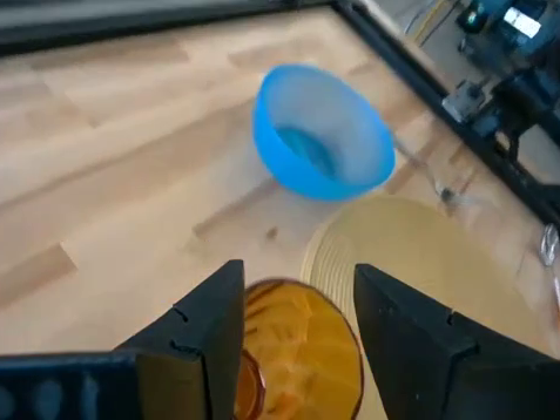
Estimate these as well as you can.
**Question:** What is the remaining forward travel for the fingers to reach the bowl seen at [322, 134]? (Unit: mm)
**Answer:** Around 389 millimeters

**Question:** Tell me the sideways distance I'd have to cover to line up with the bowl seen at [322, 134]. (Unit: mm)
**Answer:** Right: 55 millimeters

